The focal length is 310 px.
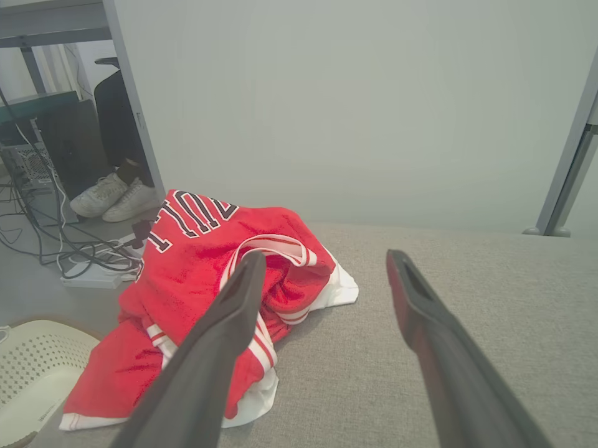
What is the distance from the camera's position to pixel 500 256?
0.382 meters

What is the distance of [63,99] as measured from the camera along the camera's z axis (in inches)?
51.69

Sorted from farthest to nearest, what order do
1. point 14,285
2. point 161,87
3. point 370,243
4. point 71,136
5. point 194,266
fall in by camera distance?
point 71,136 → point 14,285 → point 161,87 → point 370,243 → point 194,266

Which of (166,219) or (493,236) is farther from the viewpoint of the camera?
(493,236)

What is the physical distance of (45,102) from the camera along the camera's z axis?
4.033 feet

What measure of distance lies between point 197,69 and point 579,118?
810 mm

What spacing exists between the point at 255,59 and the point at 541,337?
68.1 centimetres

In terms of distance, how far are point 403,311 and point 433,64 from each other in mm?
657

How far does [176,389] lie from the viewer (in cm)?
6.2

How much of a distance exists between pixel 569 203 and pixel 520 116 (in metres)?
0.258

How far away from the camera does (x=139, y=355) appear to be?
0.835 feet

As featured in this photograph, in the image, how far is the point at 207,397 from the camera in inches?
2.54

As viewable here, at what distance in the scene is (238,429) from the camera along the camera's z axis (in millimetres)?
231

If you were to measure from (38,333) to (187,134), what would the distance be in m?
0.555

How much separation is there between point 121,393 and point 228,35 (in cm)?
65.6

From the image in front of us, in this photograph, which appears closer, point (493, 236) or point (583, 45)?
point (493, 236)

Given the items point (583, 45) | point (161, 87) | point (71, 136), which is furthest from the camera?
point (71, 136)

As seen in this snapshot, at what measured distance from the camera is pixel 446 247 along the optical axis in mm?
414

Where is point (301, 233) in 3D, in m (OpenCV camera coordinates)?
(0.004, 0.010, 0.320)

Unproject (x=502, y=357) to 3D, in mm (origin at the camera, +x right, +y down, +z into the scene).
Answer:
(180, 119, 246)

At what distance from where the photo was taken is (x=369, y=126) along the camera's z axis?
672 mm

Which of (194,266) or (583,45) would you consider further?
(583,45)

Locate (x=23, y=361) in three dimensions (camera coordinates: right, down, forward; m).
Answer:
(-0.606, 0.304, 0.692)
